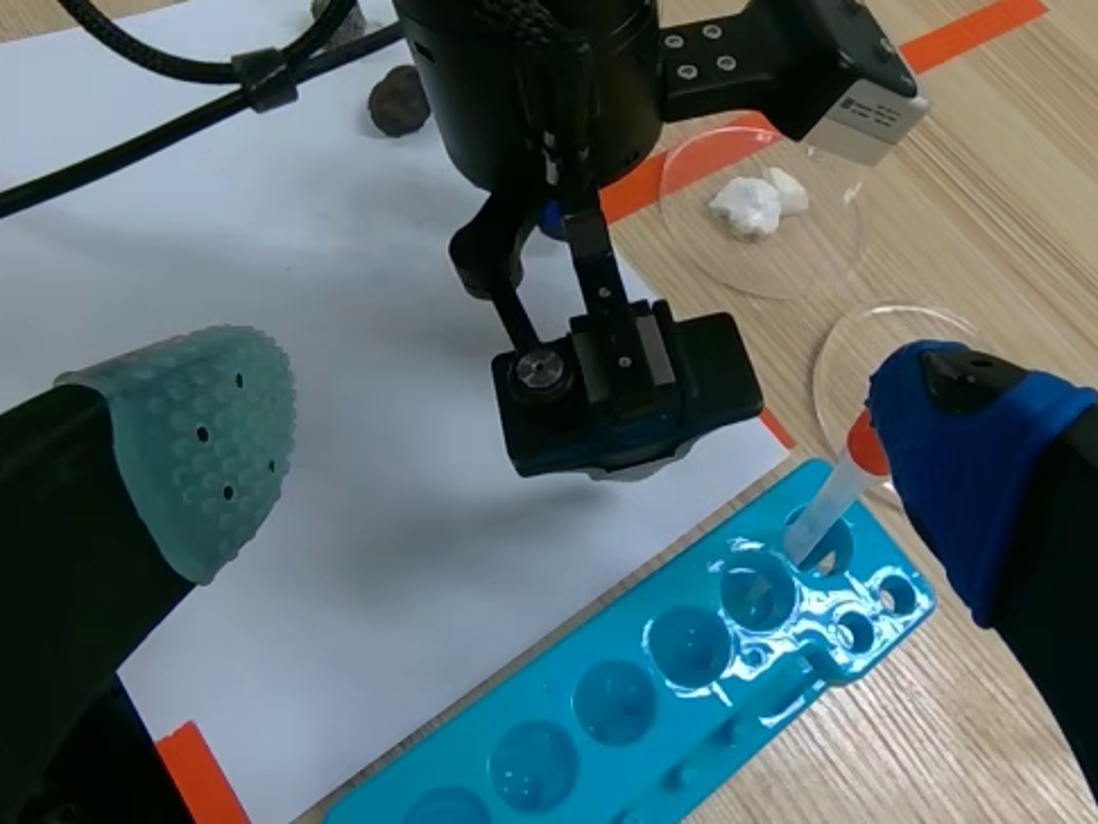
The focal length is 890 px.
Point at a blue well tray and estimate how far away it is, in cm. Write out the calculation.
Pixel: (555, 782)
Edges: (559, 643), (684, 816)
Size in pixels = sqrt((684 - 559)^2 + (816 - 643)^2) = 213 px
Actual size ≈ 5.9 cm
Depth = focal length * actual size / size in pixels = 890 * 5.9 / 213 = 24.7 cm
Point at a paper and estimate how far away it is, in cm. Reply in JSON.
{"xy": [410, 562], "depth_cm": 27.7}
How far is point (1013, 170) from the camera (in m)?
0.431
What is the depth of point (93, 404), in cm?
8.6
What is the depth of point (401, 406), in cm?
30.2
